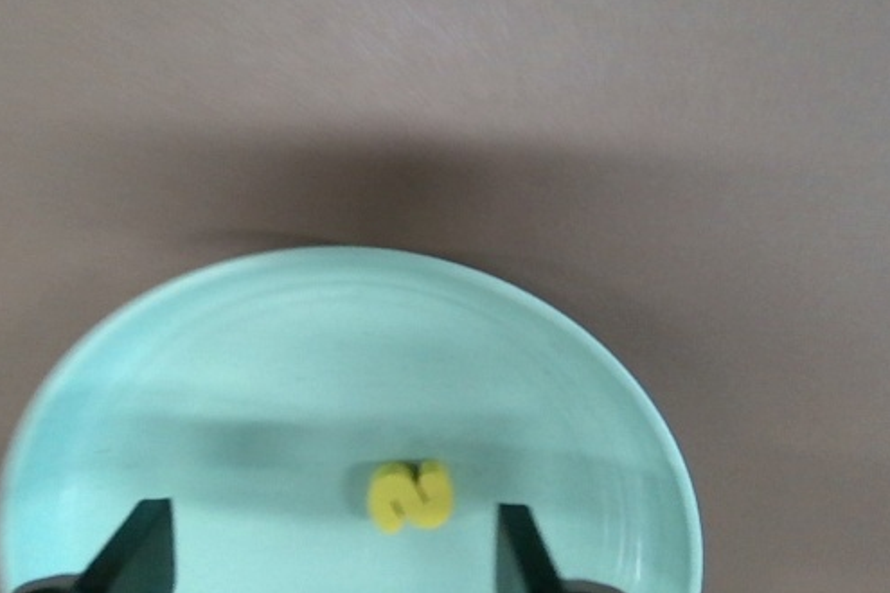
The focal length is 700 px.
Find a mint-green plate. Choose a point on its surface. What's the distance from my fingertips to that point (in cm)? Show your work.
Where the fingertips would meet: at (339, 532), depth ≈ 16.4 cm
Mint-green plate: at (247, 392), depth ≈ 20.5 cm
Forward = object depth − fingertip depth = 20.5 − 16.4 = 4.1 cm
Right of the fingertips ≈ -3.0 cm
Down from the fingertips ≈ -2.6 cm
Straight-line distance = √(forward² + right² + down²) = √(4.1² + (-3.0)² + (-2.6)²) = 5.7 cm
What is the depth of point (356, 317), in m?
0.20
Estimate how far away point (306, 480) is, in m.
0.21
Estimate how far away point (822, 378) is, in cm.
20.1
